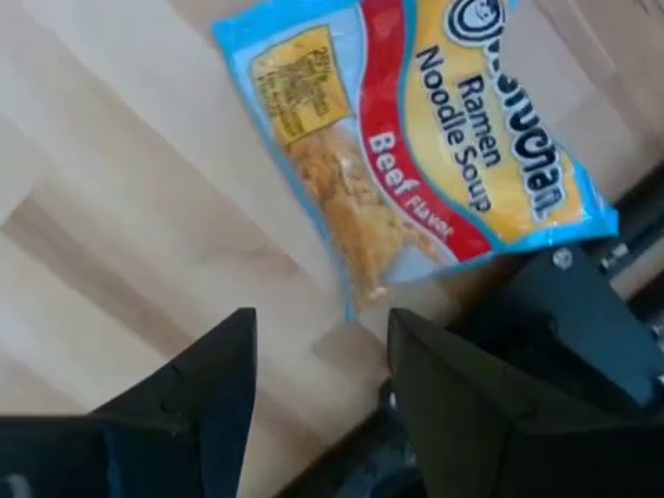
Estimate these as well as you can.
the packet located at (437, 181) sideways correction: right by 48 mm
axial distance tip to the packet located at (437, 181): 74 mm
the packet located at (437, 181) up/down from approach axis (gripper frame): up by 21 mm
